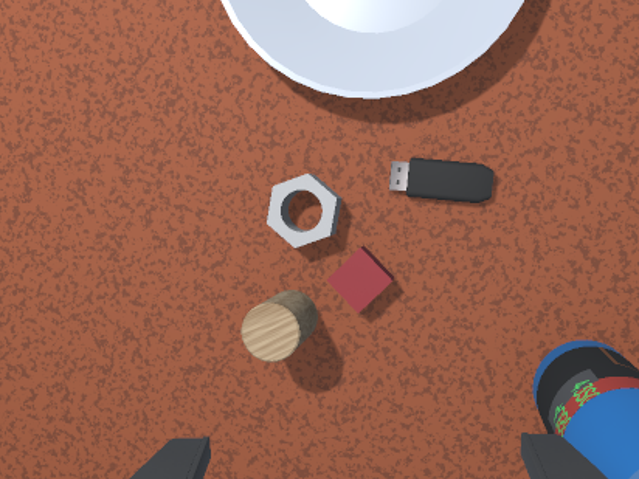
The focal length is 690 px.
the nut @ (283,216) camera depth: 34.2 cm
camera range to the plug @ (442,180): 33.3 cm
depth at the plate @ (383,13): 33.7 cm
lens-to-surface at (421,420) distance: 35.0 cm
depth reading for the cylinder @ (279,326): 31.3 cm
